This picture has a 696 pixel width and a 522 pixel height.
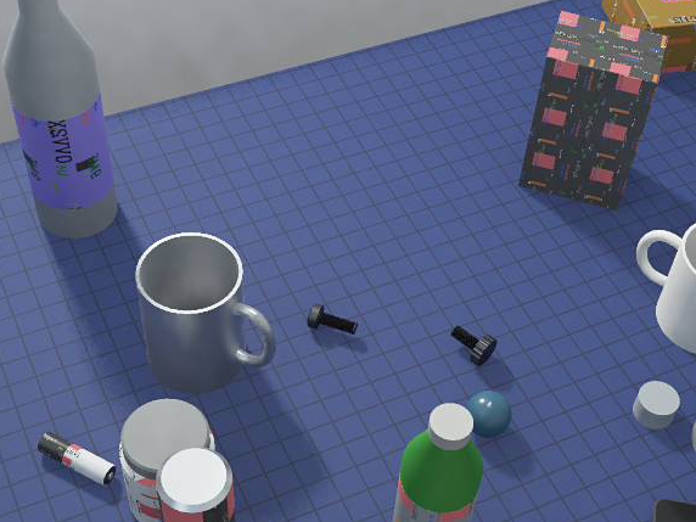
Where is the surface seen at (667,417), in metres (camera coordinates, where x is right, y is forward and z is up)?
(0.275, 1.019, -0.135)

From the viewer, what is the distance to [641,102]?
43.02 inches

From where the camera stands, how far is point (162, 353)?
1001mm

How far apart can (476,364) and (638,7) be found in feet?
1.632

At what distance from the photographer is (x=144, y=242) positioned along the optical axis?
3.755 ft

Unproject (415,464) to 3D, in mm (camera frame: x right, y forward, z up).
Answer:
(47, 834, -143)

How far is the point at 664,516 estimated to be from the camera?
96.6 cm

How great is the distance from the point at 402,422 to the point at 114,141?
438 mm

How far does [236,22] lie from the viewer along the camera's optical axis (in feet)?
5.009

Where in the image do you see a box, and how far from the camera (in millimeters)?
(591, 110), 1117 millimeters

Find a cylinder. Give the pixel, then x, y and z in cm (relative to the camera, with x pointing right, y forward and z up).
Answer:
[656,405], at (26.6, 102.0, -12.5)

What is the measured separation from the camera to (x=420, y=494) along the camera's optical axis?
0.836 meters

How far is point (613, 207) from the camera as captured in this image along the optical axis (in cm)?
119.7

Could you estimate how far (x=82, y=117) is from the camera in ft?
3.416

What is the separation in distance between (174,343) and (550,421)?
33.0 centimetres

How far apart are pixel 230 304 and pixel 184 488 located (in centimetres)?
19.0

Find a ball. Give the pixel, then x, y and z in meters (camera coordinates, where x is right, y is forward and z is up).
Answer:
(489, 414), at (0.118, 0.990, -0.128)
